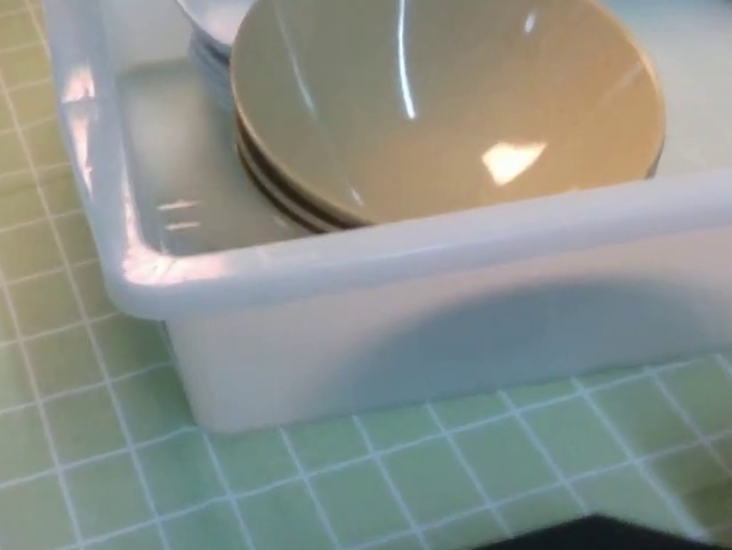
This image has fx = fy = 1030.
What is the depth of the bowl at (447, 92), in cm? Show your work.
Real size ≈ 22.3 cm
Opposite edges: (234, 97), (662, 97)
Size in pixels = 662 - 234 = 428 px
Depth = focal length · real size / size in pixels = 1030 · 22.3 / 428 = 53.7 cm
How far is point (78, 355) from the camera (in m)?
0.585
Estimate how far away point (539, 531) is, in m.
0.467
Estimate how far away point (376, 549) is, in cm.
50.0
